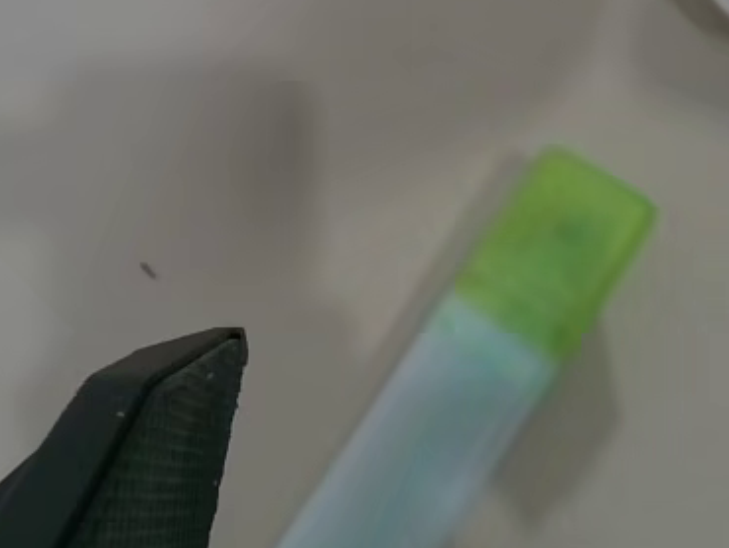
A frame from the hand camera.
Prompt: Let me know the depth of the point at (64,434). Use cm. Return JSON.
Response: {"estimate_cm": 7.1}

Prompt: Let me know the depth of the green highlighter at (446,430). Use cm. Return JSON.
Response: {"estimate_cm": 13.8}

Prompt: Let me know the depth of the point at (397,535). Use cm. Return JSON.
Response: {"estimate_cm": 13.6}

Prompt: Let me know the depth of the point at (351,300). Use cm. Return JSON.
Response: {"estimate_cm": 15.4}

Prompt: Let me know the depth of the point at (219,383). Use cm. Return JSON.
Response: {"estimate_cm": 9.6}

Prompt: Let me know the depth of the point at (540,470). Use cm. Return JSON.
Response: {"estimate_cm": 13.5}

